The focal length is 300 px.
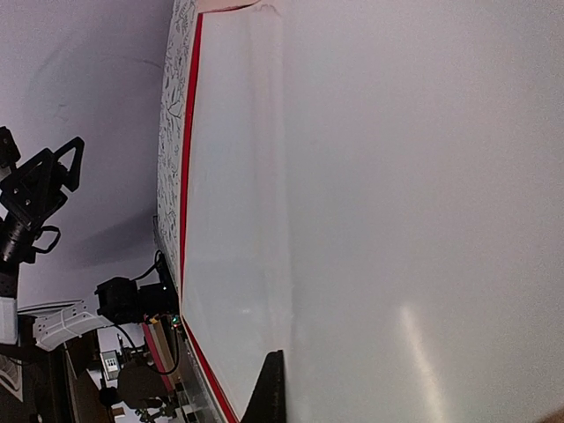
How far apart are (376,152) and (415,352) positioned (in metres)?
0.076

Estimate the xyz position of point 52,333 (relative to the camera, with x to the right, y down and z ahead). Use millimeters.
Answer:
(-467, 249, 445)

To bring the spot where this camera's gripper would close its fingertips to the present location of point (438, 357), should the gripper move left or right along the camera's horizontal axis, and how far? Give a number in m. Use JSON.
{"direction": "right", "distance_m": 0.053}

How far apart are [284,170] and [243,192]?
5.5 cm

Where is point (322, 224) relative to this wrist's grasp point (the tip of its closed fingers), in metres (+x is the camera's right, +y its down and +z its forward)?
(0.017, -0.046, 0.044)

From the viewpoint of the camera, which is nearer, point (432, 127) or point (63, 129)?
point (432, 127)

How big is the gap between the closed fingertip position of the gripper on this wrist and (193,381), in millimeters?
623

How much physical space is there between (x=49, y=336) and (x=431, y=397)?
664mm

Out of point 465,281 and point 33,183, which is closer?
point 465,281

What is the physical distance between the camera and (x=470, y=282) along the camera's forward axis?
7.9 centimetres

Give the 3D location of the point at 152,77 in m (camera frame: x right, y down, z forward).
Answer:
(-0.262, -0.262, 0.520)

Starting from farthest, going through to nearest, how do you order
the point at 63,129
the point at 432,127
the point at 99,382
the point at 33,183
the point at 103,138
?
the point at 99,382 > the point at 103,138 > the point at 63,129 > the point at 33,183 > the point at 432,127

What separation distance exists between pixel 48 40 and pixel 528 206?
647 mm

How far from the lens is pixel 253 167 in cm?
19.1

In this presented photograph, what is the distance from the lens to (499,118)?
66mm

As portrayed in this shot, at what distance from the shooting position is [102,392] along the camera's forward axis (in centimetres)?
258.4

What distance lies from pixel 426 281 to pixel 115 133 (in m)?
0.625

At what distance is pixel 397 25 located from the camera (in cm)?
8.9

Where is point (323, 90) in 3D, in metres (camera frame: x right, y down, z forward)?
(0.018, -0.054, 0.127)

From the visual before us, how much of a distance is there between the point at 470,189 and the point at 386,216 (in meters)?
0.035

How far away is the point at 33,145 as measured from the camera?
1.469ft

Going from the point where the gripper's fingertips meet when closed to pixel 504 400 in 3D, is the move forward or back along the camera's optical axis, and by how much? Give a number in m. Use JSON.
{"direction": "back", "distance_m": 0.029}

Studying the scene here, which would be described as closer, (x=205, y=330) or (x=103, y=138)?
(x=205, y=330)

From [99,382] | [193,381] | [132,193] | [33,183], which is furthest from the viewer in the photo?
[99,382]

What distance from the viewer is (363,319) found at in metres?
0.119

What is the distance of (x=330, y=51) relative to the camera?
12.0 centimetres

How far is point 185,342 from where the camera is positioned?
0.542 metres
